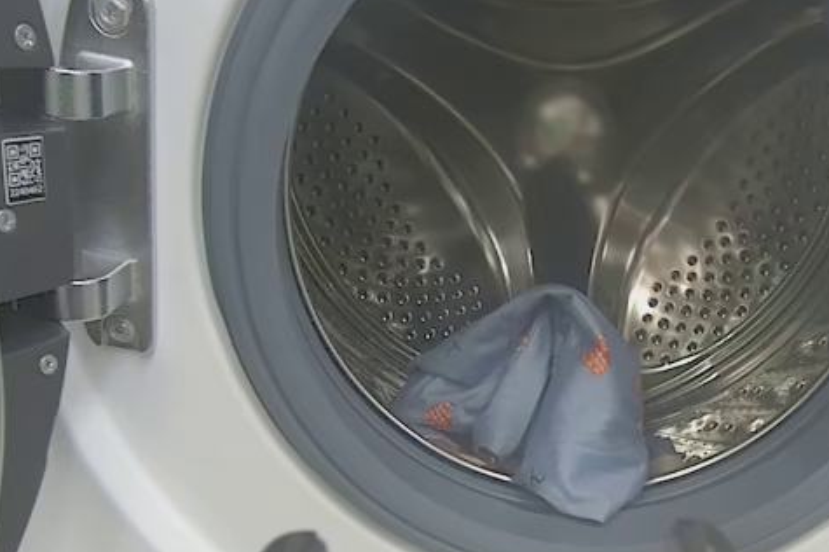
Prompt: Does the cloth at <538, 399> have a width larger than 290mm? (yes/no)
Response: No

Prompt: What distance separates the cloth at <538, 399> from the camera (mm)?
Response: 463

